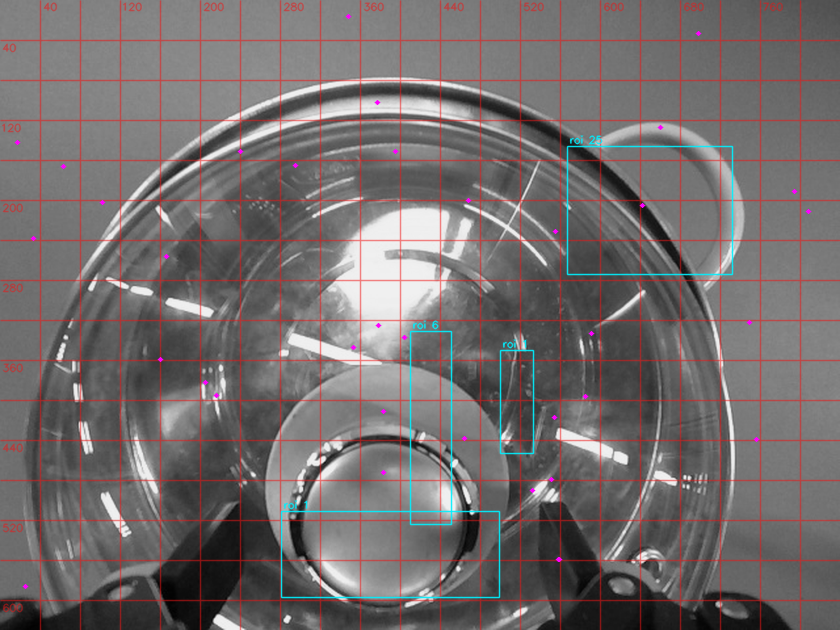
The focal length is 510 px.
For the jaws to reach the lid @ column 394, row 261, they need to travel 0.1cm right, 8.1cm up and 1.0cm forward.
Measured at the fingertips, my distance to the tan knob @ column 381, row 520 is 4.3cm.
